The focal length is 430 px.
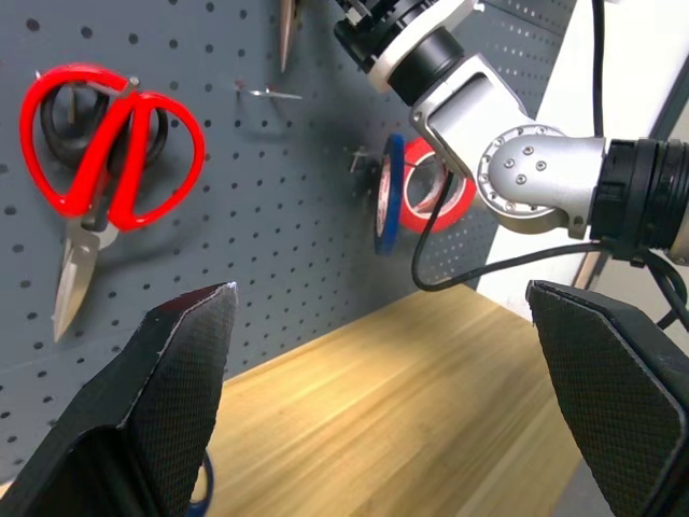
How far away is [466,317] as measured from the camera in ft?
2.025

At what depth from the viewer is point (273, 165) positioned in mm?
350

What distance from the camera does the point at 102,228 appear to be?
242mm

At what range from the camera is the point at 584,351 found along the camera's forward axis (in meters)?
0.082

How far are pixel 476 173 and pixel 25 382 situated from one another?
0.334m

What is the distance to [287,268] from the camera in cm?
42.1

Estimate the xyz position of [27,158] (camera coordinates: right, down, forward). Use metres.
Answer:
(-0.157, -0.050, 0.208)

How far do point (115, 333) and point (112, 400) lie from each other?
295mm

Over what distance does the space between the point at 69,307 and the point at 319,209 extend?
226mm

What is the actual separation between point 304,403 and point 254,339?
0.081 m

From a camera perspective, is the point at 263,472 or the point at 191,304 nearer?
the point at 191,304

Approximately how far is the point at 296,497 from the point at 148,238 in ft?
0.767

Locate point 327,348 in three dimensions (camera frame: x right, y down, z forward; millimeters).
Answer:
(-18, 104, 501)

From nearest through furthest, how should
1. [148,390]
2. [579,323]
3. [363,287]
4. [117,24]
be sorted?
[148,390]
[579,323]
[117,24]
[363,287]

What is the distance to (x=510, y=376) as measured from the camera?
518 millimetres

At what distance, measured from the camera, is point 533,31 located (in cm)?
54.2

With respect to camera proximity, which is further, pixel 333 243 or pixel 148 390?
pixel 333 243

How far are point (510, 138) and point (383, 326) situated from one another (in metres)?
0.351

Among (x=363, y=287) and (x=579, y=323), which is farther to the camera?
(x=363, y=287)

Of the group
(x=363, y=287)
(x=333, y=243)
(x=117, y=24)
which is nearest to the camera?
(x=117, y=24)

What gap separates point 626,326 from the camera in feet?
0.240

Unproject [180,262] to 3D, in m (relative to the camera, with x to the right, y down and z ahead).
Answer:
(-0.126, 0.002, 0.329)

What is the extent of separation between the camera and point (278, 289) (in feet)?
1.398
